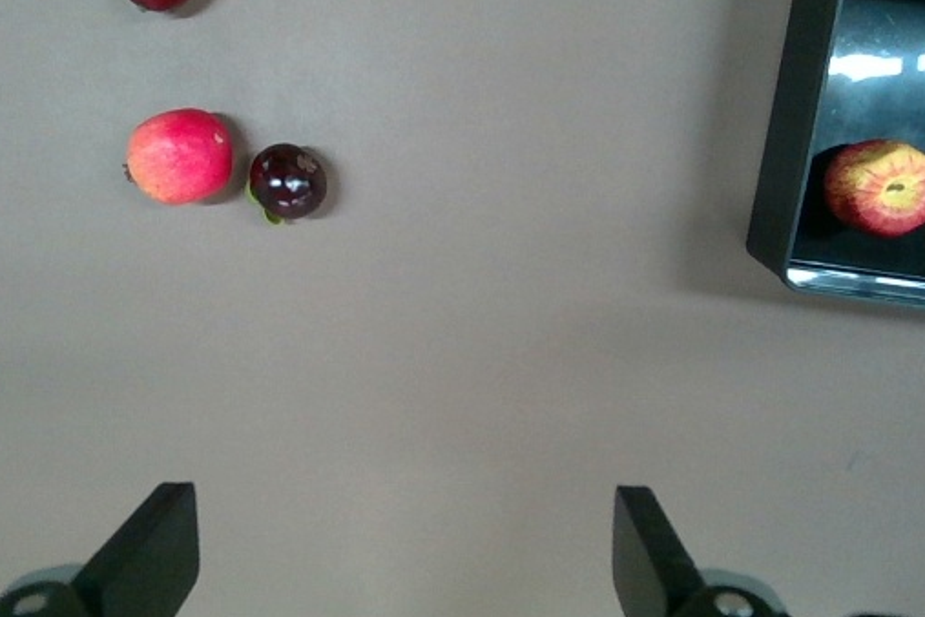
Hey, quick question: would the dark plum be narrow enough for the gripper if the fingers open to 30mm? Reply YES or NO. -> NO
Where is the dark plum relative to the apple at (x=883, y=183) in the image, left or right? -> left
